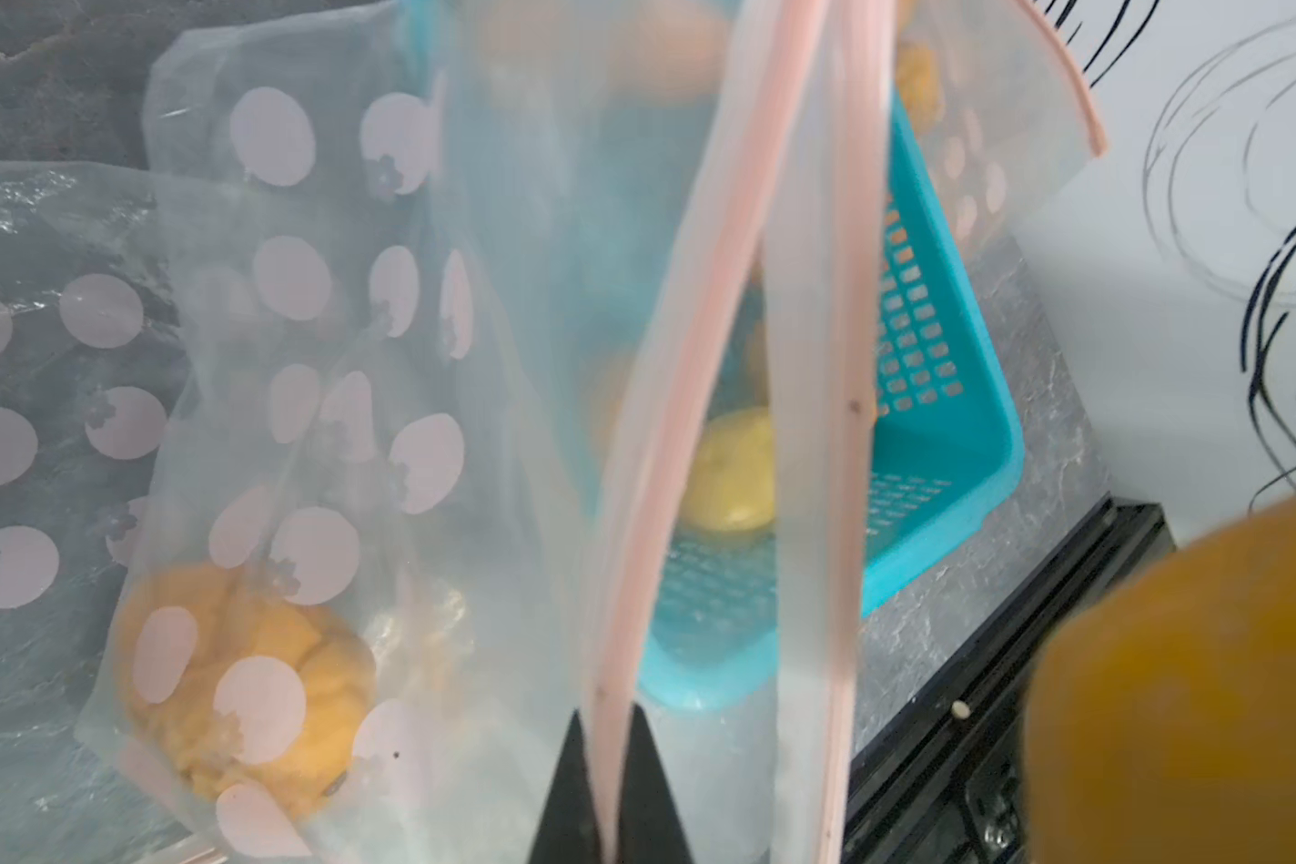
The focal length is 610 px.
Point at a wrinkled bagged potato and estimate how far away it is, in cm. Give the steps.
Pixel: (247, 687)
Endpoints: (117, 635), (352, 743)
Apparent size = sqrt((352 - 117)**2 + (743 - 635)**2) = 259 px
Actual size ~ 8.7 cm
Depth = focal length * actual size / apparent size = 610 * 8.7 / 259 = 20.5 cm
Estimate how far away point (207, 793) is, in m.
0.192
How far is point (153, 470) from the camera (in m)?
0.225
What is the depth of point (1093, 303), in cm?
59.6
